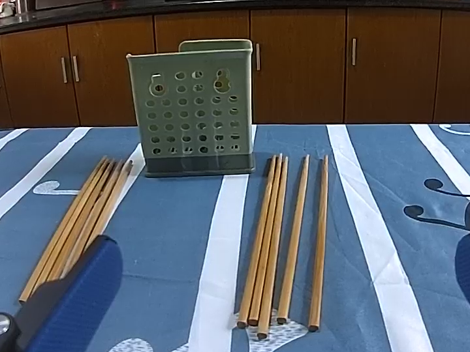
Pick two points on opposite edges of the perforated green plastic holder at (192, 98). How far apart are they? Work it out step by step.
Real size ≈ 12.8 cm
Edge pixels: (135, 109), (250, 105)
Apparent size = sqrt((250 - 135)^2 + (109 - 105)^2) = 115 px
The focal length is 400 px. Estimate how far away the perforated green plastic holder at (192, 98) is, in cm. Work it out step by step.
Distance = focal length * real size / apparent size = 400 * 12.8 / 115 = 44.5 cm
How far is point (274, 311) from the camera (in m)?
0.26
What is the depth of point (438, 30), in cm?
159.0
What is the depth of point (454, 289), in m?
0.27
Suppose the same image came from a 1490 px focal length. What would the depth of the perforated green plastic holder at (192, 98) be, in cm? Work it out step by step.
Distance = focal length * real size / apparent size = 1490 * 12.8 / 115 = 165.8 cm
